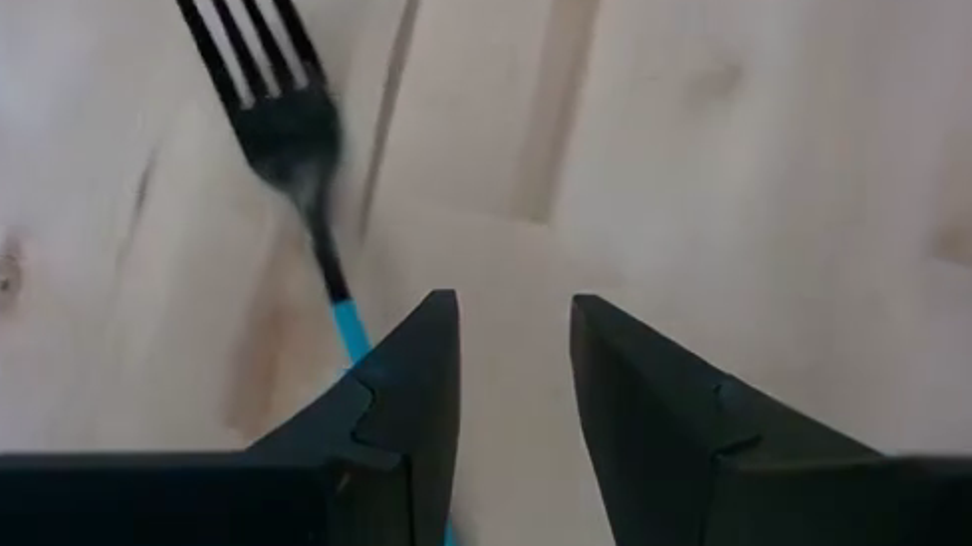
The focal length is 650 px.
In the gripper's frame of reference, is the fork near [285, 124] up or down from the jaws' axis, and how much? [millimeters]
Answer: Up by 21 mm.
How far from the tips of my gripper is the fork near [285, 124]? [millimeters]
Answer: About 81 mm.
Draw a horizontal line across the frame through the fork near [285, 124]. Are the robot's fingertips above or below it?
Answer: Below.
